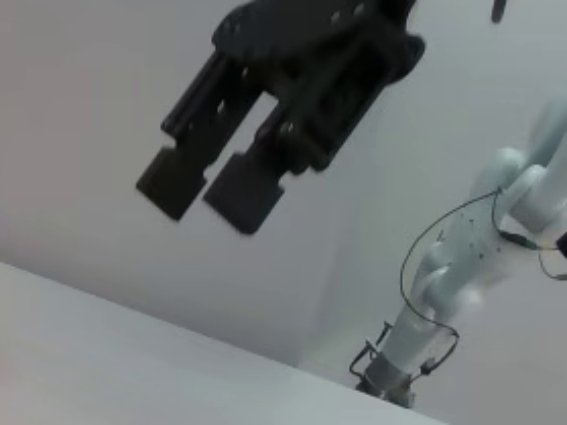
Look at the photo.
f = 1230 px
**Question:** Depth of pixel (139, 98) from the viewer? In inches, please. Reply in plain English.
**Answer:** The estimated depth of pixel (139, 98) from the camera is 30.9 inches.

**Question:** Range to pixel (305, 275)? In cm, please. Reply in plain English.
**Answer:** In camera coordinates, pixel (305, 275) has a depth of 80.8 centimetres.

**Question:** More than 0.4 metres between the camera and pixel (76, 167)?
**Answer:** Yes

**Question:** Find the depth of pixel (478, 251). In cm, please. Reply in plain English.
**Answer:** Measured from the camera, pixel (478, 251) is 192.1 centimetres away.

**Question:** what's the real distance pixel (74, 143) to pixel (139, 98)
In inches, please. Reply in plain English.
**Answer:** The direct distance between pixel (74, 143) and pixel (139, 98) works out to 2.0 inches.

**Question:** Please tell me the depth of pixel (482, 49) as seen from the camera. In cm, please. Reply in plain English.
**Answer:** In camera coordinates, pixel (482, 49) has a depth of 246.5 centimetres.

